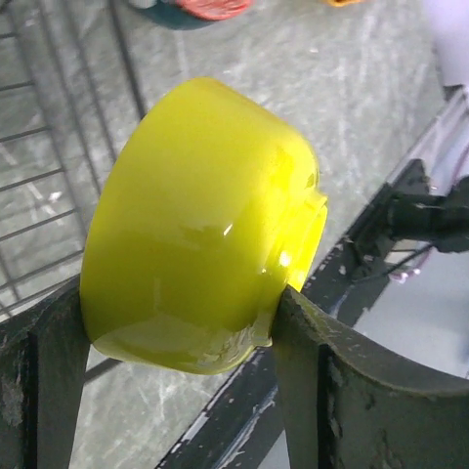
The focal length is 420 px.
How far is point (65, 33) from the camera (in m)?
0.308
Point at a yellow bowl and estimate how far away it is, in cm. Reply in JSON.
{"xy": [206, 227], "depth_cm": 11.3}
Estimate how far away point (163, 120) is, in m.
0.120
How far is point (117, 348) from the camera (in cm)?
13.1
